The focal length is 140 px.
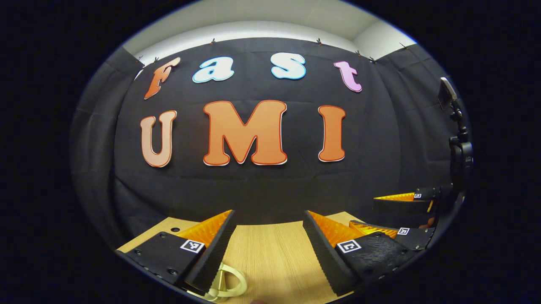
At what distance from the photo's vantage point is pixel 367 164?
28.01 inches

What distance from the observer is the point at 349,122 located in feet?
2.25

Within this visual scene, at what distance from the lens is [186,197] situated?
646mm

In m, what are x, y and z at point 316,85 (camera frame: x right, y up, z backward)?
(0.268, 0.460, -0.657)

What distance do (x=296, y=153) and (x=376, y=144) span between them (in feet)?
1.90

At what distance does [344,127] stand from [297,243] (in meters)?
0.77

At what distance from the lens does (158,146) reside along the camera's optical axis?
0.59 m

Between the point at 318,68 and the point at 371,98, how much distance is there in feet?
1.46

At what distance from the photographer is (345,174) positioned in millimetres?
710

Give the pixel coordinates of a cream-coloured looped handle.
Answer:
(230, 283)

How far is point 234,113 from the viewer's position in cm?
61.7

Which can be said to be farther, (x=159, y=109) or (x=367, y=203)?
(x=367, y=203)

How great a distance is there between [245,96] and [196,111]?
273mm

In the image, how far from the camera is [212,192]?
659 mm

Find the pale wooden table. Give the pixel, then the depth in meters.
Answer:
(270, 253), 0.477 meters

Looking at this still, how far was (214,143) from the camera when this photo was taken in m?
0.62

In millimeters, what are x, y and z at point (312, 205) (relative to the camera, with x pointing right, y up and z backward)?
(255, -339, -727)
